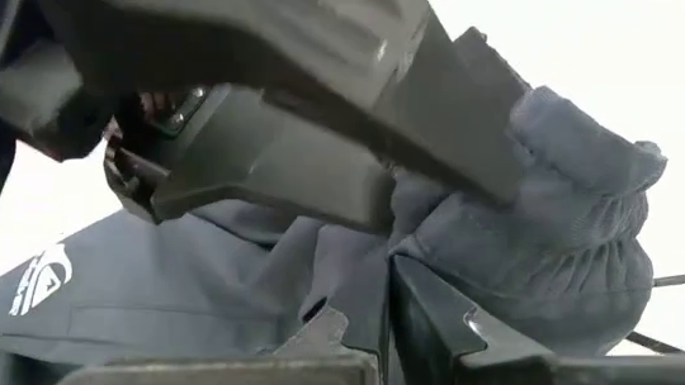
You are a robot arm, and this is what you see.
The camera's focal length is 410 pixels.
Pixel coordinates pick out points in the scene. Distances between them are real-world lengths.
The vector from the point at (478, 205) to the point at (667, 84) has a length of 22.7 cm.
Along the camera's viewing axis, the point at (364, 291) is 8.0 cm out.
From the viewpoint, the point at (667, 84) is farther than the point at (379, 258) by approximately 13.8 cm.
